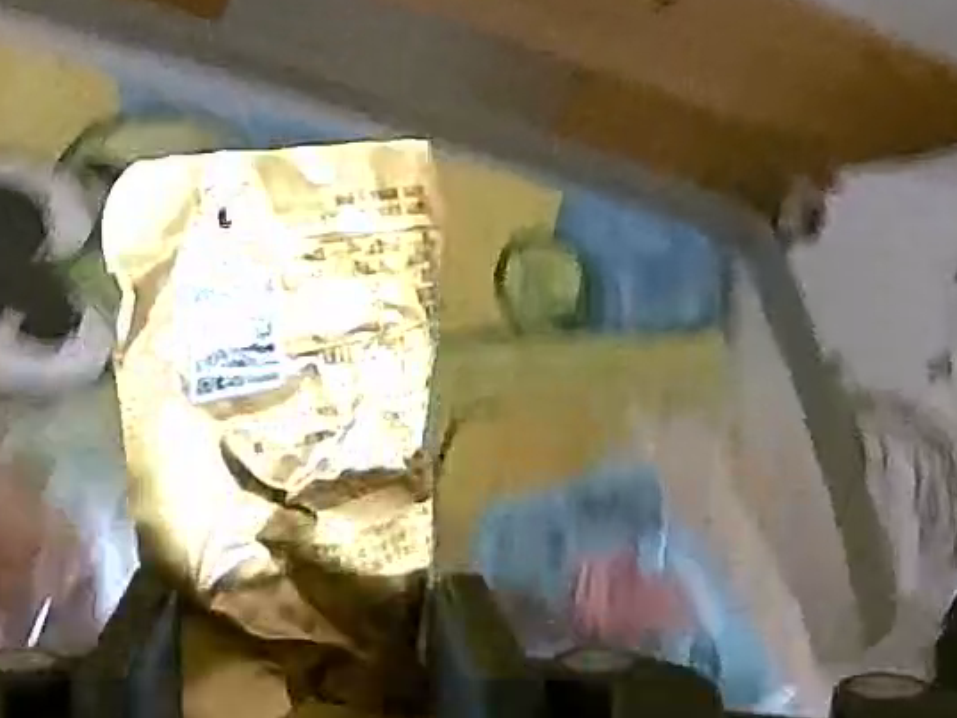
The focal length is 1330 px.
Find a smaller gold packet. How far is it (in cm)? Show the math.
Position in the image: (273, 277)
Endpoints: (269, 150), (269, 638)
Apparent size = 638 − 150 = 488 px
Actual size ≈ 5.4 cm
Depth = focal length × actual size ÷ apparent size = 1330 × 5.4 ÷ 488 = 14.7 cm
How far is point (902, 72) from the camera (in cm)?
51.8
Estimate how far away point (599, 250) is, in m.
0.454
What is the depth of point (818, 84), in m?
0.514
